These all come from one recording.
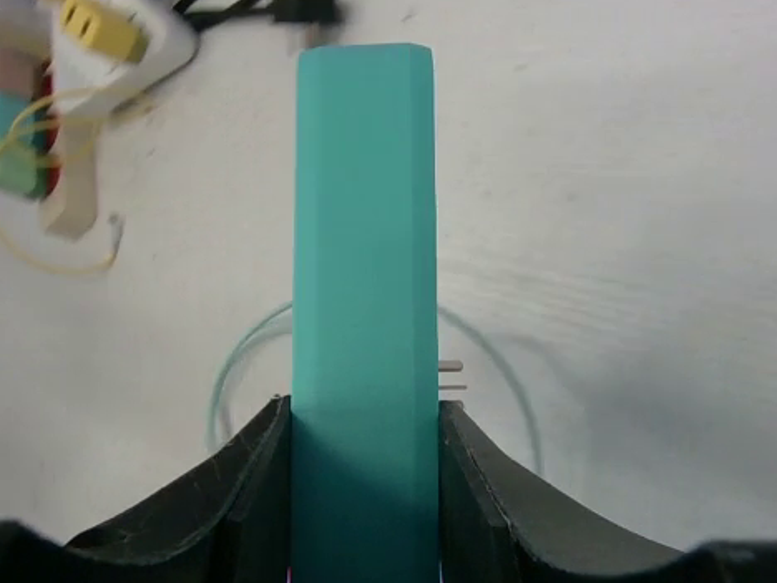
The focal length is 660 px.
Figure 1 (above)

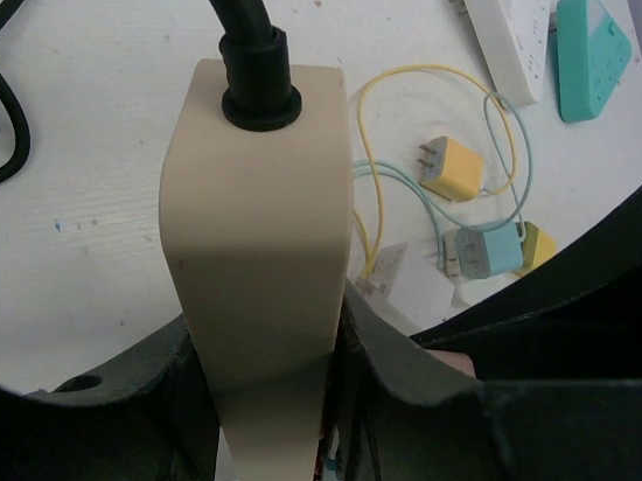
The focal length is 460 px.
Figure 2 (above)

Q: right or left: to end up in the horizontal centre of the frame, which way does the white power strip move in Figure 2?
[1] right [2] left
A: [2] left
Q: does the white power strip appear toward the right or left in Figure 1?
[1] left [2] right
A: [1] left
